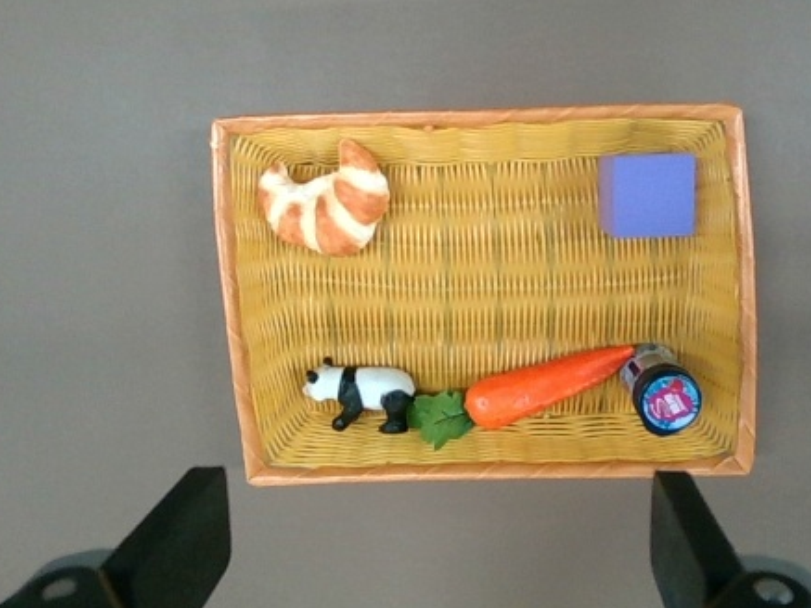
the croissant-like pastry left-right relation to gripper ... Left.
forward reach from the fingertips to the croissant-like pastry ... 0.389 m.
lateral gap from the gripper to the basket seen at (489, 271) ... 0.013 m right.
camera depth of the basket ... 0.598 m.
